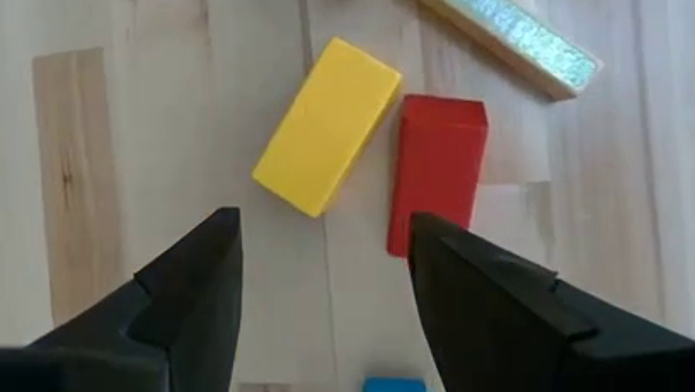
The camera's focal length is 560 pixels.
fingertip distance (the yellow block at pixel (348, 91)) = 9cm
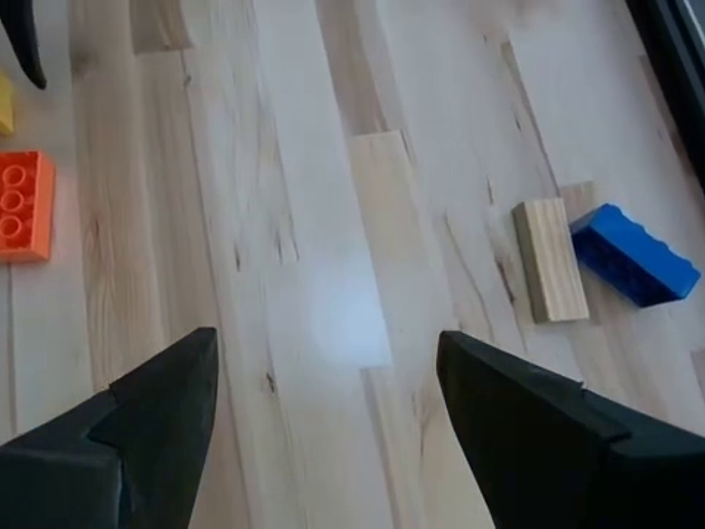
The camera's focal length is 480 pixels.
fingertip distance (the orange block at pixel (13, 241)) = 24cm
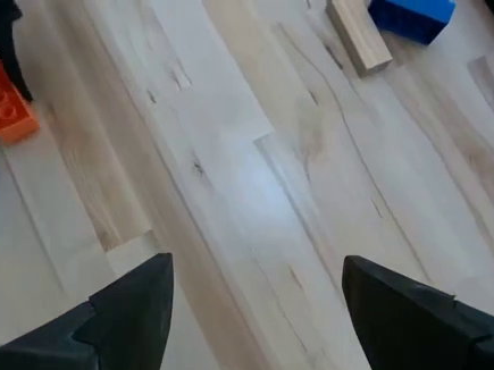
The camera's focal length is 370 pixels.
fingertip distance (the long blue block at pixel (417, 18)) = 30cm
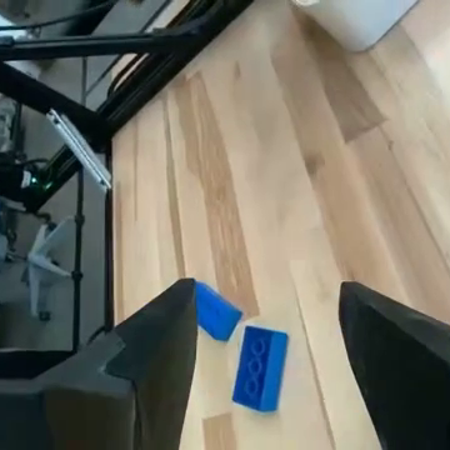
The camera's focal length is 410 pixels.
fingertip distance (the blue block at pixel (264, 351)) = 24cm
